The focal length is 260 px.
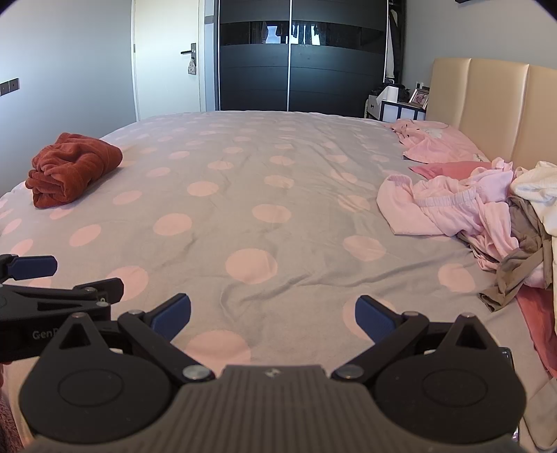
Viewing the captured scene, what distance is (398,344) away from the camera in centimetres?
6.7

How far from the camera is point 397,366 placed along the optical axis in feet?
0.181

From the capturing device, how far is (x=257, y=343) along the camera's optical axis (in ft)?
0.857

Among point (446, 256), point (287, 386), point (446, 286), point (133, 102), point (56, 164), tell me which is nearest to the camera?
point (287, 386)

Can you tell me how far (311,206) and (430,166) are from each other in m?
0.488

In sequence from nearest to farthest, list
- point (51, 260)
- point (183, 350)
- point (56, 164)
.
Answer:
point (51, 260) < point (183, 350) < point (56, 164)

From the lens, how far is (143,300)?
0.297 m

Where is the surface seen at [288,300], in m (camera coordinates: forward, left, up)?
(0.313, -0.017, -0.081)

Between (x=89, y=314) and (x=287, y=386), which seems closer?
(x=287, y=386)

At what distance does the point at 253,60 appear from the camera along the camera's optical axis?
2.093 meters

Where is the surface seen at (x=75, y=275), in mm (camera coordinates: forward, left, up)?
(317, 310, -64)

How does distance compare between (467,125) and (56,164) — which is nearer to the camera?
(56,164)

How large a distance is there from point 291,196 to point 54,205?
597 mm

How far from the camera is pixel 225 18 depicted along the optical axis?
1.846 m

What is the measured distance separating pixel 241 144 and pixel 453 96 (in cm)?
121.7

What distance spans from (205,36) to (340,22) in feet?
4.213

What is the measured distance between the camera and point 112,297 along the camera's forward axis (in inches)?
6.03

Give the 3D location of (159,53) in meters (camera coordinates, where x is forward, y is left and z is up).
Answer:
(2.027, 1.177, 1.856)

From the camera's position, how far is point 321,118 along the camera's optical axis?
1.339 m

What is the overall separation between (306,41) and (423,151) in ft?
6.077

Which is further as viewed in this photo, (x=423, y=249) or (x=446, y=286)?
(x=423, y=249)

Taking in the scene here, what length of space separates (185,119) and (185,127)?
9.69 inches

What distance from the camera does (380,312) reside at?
0.347ft
